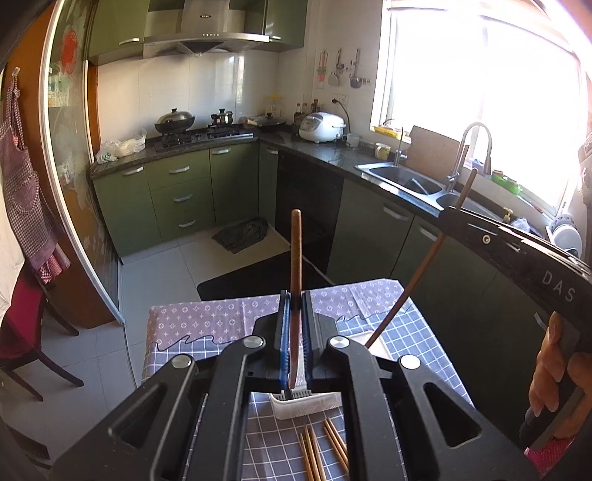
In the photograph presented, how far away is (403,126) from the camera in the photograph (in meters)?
1.27

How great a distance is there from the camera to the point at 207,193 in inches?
64.26

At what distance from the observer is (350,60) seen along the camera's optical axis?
1.27m

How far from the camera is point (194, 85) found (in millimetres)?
1485

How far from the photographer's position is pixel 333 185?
1.14 m

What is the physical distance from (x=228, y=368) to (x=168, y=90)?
213.1cm

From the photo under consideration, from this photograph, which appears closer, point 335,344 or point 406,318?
point 335,344

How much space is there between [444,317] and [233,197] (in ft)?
5.49

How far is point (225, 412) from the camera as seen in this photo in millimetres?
47

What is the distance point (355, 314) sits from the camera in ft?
1.53

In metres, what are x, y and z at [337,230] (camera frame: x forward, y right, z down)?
(1.240, 0.237, -0.067)

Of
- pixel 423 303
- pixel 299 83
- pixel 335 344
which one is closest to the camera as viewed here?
pixel 335 344

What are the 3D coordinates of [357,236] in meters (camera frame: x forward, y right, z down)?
(1.119, 0.318, -0.030)

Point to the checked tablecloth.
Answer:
(270, 444)

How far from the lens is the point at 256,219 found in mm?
2054

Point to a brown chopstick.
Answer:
(295, 255)

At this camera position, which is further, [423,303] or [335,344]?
[423,303]

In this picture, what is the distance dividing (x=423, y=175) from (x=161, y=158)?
1637 millimetres

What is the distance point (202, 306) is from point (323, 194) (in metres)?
0.95
